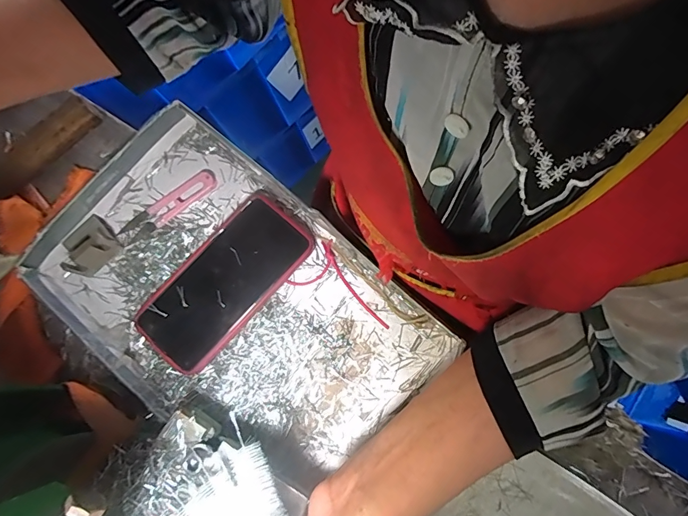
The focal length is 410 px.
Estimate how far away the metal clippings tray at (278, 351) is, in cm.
36.7
